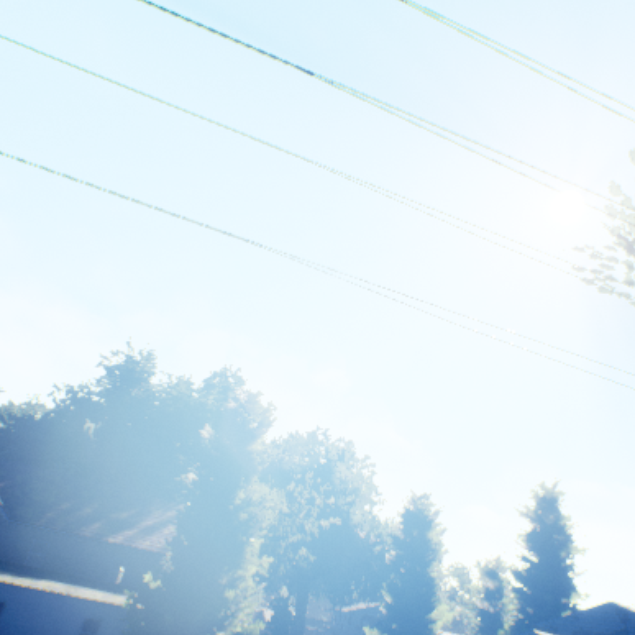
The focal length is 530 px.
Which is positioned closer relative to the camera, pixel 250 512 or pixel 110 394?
pixel 250 512

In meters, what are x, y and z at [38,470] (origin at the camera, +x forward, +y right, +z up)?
(39.09, -21.06, -11.94)

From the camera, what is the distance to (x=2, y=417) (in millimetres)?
51130

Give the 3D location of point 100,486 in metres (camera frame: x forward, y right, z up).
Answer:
(39.53, -16.67, -13.41)

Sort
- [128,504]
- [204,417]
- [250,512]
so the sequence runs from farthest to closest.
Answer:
[204,417] → [128,504] → [250,512]

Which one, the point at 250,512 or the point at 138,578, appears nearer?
the point at 250,512

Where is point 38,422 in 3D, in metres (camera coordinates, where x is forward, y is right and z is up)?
(48.91, -26.04, -10.36)

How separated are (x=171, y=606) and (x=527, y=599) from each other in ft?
153

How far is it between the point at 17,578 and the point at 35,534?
4815 mm

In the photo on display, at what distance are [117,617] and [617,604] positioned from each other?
3501 centimetres

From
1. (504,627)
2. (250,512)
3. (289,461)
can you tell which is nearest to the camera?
(250,512)

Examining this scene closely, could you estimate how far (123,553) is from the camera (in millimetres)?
33651

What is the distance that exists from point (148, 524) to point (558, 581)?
4489cm

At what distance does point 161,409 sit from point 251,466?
85.8 ft

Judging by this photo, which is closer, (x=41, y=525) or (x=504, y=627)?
(x=41, y=525)

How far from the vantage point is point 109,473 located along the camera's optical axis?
43043 millimetres

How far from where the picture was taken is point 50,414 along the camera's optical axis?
51.6 m

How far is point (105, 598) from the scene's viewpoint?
28539 mm

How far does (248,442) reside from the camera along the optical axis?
29.3m

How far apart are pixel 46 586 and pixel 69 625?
261 cm

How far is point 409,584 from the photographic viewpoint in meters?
37.4

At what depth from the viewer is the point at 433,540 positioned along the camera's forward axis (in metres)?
39.7

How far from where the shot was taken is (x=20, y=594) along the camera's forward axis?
27.1 m
